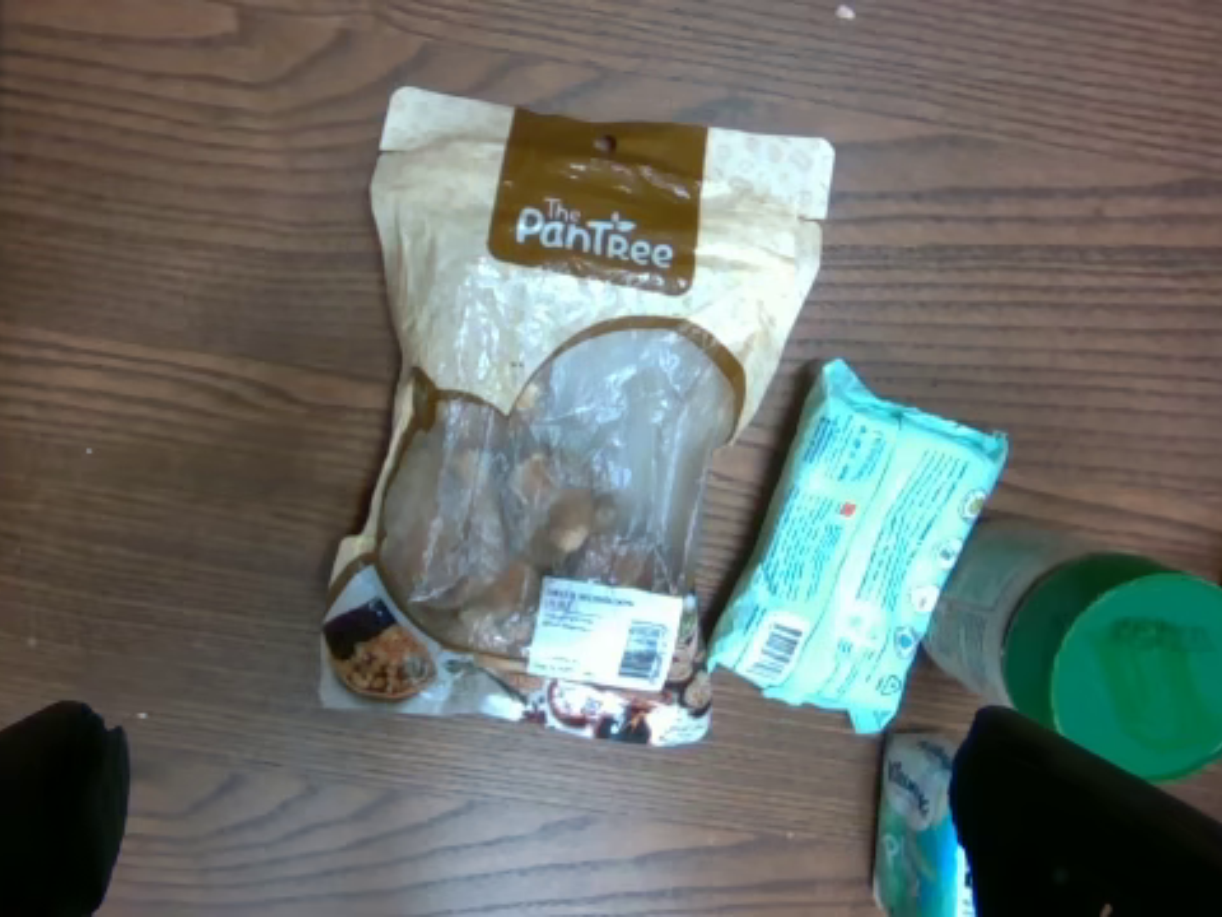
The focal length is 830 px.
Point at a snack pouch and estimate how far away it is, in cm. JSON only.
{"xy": [602, 245], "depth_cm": 27.8}
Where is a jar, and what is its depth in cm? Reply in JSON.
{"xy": [1083, 635], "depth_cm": 24.2}
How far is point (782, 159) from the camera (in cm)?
28.9
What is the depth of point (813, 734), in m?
0.332
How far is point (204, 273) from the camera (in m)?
0.303
